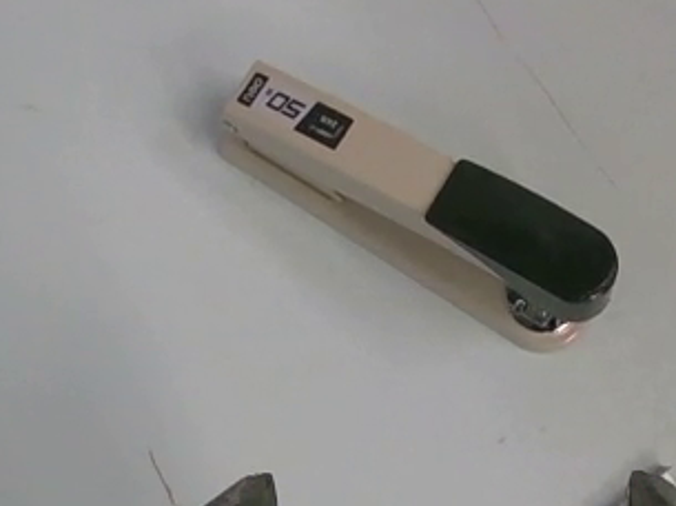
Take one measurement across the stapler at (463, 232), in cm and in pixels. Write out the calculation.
Actual size ≈ 14.3 cm
Edge pixels: (231, 99), (599, 310)
Size in pixels = √((599 − 231)² + (310 − 99)²) = 424 px
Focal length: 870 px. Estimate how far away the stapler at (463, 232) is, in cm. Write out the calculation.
Distance from the camera = focal length × actual size / size in pixels = 870 × 14.3 / 424 = 29.3 cm
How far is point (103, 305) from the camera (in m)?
0.30
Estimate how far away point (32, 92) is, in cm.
30.6
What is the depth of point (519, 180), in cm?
33.5
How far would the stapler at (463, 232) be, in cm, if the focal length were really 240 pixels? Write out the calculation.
Distance from the camera = focal length × actual size / size in pixels = 240 × 14.3 / 424 = 8.1 cm
